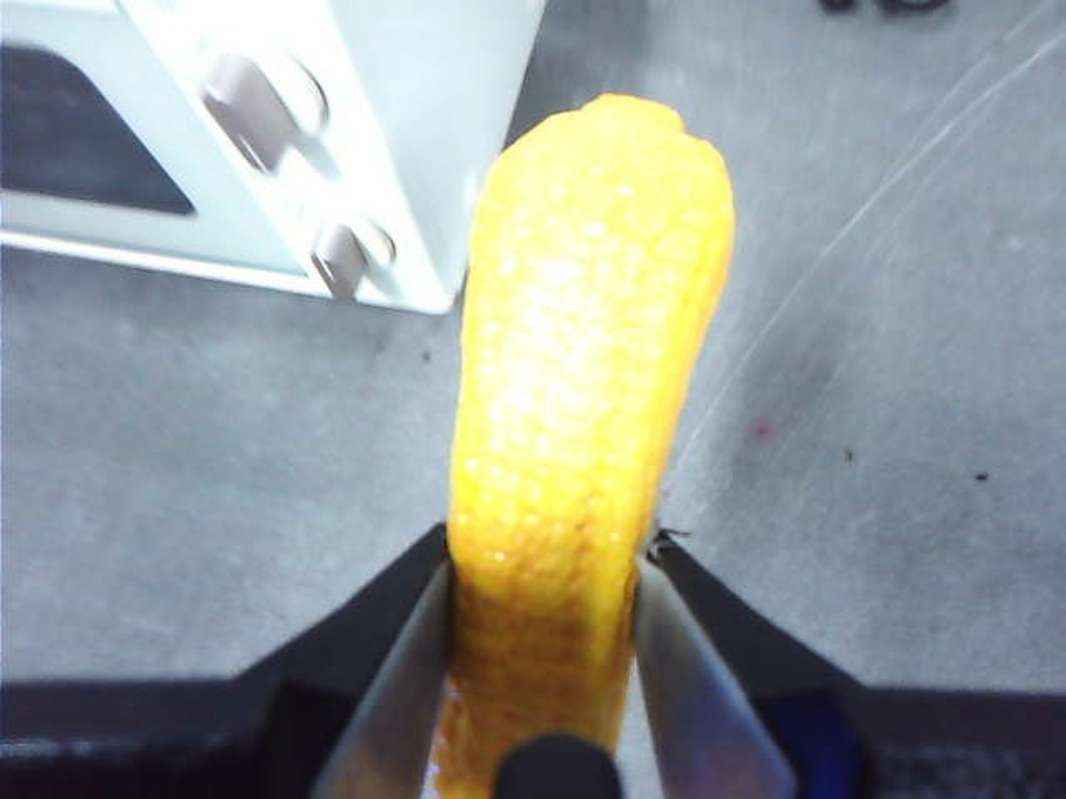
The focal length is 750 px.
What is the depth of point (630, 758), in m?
0.284
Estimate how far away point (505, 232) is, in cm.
12.3
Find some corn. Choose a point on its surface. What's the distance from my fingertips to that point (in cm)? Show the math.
Where the fingertips would meet: pixel (545, 541), depth ≈ 13.4 cm
Corn: pixel (602, 240), depth ≈ 11.9 cm
Forward = object depth - fingertip depth = 11.9 - 13.4 = -1.5 cm
Right of the fingertips ≈ 0.9 cm
Down from the fingertips ≈ -5.1 cm
Total distance = √(forward² + right² + down²) = √((-1.5)² + 0.9² + (-5.1)²) = 5.4 cm
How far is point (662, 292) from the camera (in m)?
0.121
